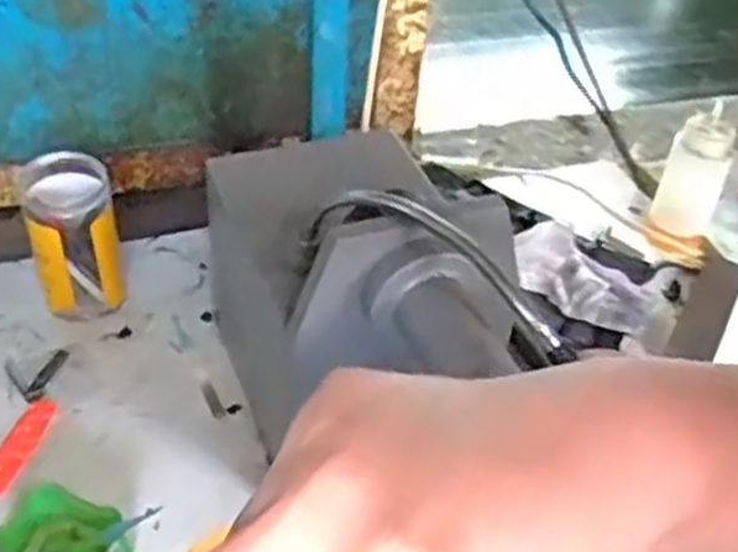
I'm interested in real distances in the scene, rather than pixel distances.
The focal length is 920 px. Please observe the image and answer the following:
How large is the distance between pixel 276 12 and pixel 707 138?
55.6cm

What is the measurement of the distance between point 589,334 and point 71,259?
1.862 feet

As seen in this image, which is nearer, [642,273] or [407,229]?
[407,229]

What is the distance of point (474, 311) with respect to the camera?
64.3 centimetres

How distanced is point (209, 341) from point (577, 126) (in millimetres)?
776

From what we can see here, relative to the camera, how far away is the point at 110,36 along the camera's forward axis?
3.882ft

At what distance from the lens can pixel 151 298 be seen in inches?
41.31

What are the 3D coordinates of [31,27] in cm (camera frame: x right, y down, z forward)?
(-40.9, -30.1, 112.6)

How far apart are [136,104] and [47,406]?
0.500 meters

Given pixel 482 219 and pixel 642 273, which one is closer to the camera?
pixel 482 219

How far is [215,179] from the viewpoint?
2.872 feet

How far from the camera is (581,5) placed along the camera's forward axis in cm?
251.5

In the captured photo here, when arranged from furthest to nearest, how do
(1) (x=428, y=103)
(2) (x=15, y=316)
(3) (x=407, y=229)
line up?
(1) (x=428, y=103) > (2) (x=15, y=316) > (3) (x=407, y=229)

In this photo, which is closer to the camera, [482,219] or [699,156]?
[482,219]

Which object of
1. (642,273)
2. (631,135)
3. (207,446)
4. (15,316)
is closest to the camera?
(207,446)

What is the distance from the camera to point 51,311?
1.019m

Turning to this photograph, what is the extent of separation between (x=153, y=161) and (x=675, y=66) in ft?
3.672

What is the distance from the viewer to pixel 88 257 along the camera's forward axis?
954 mm

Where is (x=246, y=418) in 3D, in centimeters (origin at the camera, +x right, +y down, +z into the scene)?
(-12.2, 14.2, 91.5)

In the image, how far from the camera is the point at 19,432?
887mm

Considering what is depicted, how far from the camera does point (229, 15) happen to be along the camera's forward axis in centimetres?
120.1

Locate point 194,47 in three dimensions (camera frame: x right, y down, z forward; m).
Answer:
(-0.230, -0.302, 1.227)

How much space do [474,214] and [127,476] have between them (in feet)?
1.392
